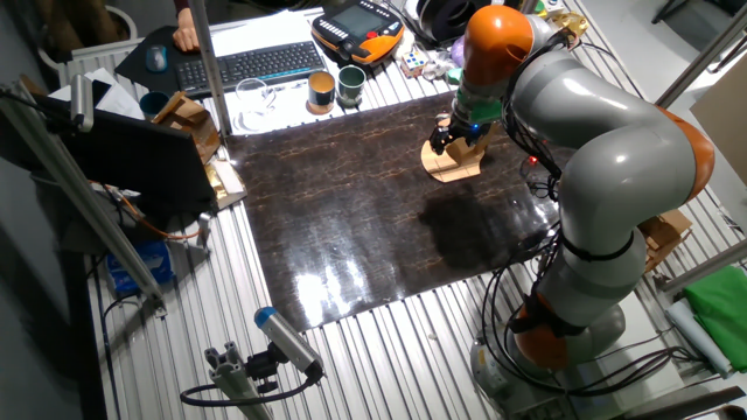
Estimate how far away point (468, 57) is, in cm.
101.7
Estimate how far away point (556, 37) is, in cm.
97.7
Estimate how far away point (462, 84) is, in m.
1.098
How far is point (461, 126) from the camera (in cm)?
120.4
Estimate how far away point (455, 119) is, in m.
1.204
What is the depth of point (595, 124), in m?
0.811
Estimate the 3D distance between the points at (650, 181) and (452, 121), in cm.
58.5
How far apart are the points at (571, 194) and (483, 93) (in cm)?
40.4
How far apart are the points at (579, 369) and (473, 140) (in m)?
0.598
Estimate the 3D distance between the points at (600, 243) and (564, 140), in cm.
18.3
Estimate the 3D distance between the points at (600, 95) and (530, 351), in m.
0.462
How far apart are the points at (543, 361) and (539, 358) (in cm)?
0.8
